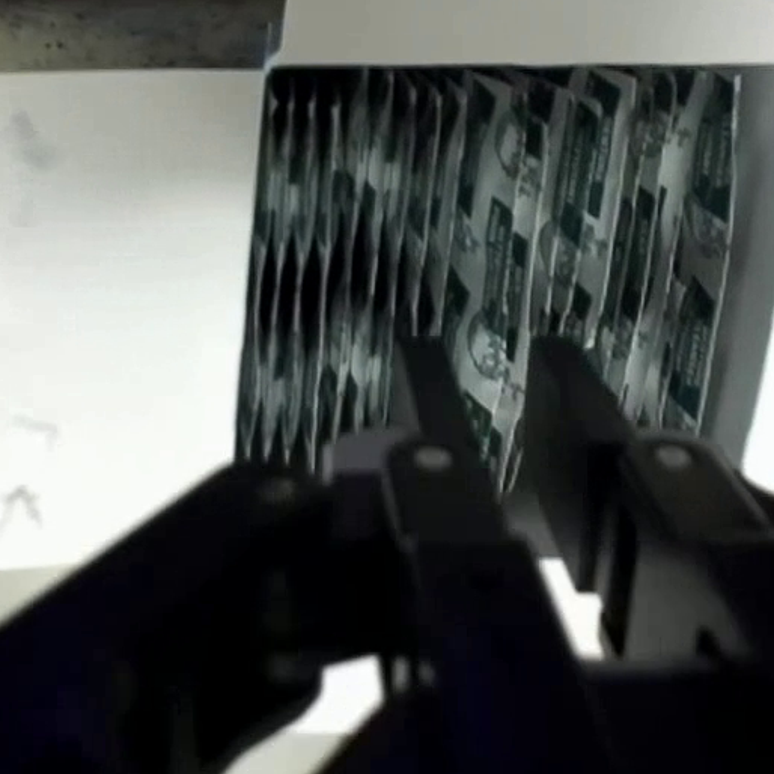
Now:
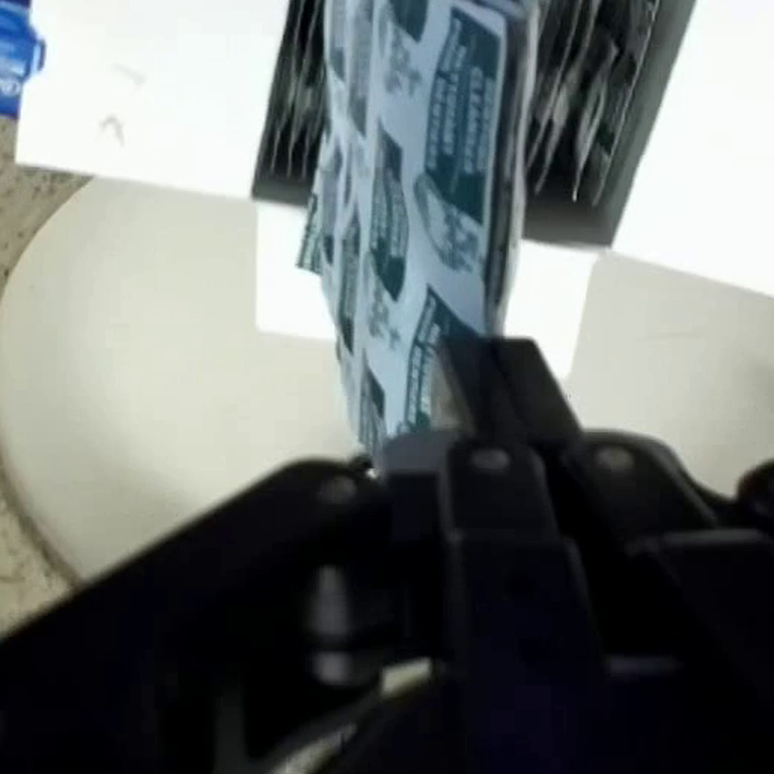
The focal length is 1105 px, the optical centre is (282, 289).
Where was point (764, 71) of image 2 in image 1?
out of view
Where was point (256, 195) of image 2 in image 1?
hidden
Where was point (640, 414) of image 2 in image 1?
hidden
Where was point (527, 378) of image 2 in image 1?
on the gripper
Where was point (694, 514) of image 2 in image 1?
on the gripper
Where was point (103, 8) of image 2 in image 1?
out of view
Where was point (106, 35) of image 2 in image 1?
out of view
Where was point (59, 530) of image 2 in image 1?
out of view
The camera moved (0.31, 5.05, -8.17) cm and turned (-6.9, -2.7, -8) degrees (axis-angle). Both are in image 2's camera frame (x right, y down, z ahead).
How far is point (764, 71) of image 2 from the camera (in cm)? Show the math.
In image 1: out of view, so can't triangulate
Estimated depth ≈ 28.2 cm
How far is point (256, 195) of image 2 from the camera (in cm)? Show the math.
In image 1: hidden, so can't triangulate
Estimated depth ≈ 31.3 cm
